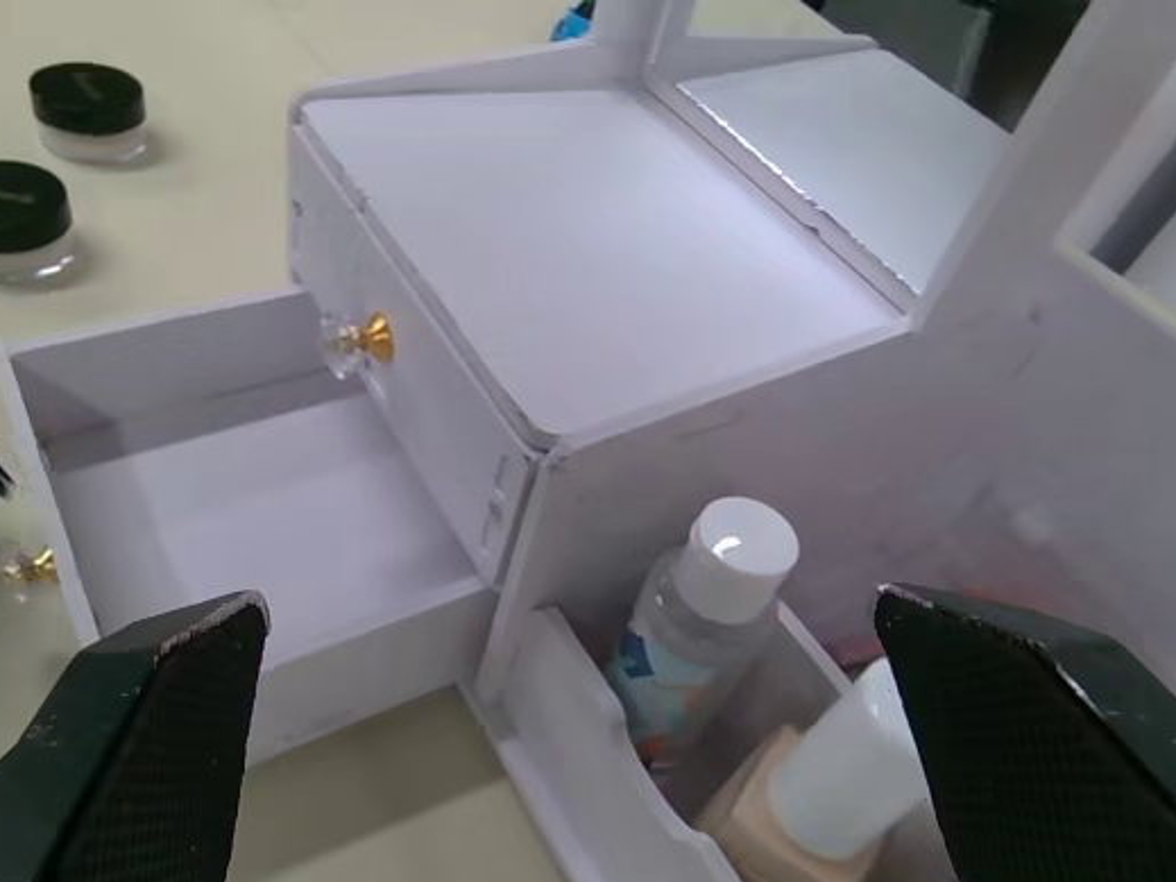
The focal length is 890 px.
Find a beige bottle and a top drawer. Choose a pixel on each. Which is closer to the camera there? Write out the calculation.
Beige bottle: pixel (800, 821), depth ≈ 19.0 cm
Top drawer: pixel (470, 459), depth ≈ 22.0 cm
Comparison: 19.0 < 22.0
Closer to the camera: beige bottle
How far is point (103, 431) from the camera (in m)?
0.30
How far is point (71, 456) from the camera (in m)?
0.29
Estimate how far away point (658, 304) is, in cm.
22.7
